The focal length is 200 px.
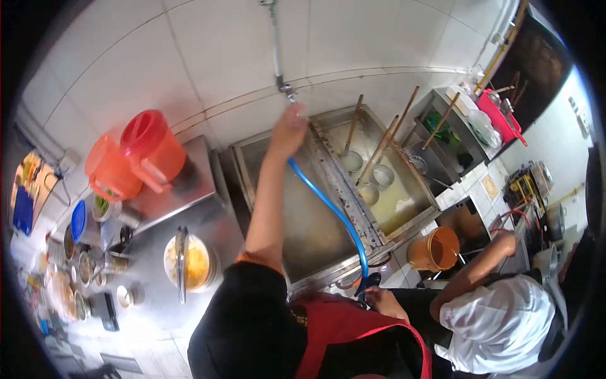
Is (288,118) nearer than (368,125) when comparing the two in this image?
Yes

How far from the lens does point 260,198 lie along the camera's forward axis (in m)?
0.359

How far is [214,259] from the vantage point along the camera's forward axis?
45.4 cm

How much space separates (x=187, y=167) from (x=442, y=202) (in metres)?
2.018

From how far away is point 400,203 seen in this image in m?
0.733

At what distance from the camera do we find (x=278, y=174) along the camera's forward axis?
347 mm

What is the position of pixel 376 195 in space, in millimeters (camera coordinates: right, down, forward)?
(273, 15, 714)

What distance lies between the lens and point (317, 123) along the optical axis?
75.6cm

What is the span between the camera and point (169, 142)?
40.2 centimetres

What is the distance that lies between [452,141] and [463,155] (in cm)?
14.7

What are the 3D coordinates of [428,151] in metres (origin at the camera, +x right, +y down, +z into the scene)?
(0.739, -0.237, 0.981)

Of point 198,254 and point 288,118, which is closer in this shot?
point 288,118

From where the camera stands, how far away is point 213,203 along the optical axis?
596 millimetres

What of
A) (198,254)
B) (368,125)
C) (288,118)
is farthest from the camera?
(368,125)

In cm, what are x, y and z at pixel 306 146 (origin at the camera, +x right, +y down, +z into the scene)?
(0.5, -17.1, 73.7)

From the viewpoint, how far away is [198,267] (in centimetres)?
45.8

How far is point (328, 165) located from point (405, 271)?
3.862 ft

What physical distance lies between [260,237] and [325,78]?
0.640 metres

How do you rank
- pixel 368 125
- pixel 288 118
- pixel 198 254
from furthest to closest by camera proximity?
pixel 368 125, pixel 198 254, pixel 288 118

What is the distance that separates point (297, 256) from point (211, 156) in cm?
50.3

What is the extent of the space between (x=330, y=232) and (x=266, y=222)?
14.33 inches

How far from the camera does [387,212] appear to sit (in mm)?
726
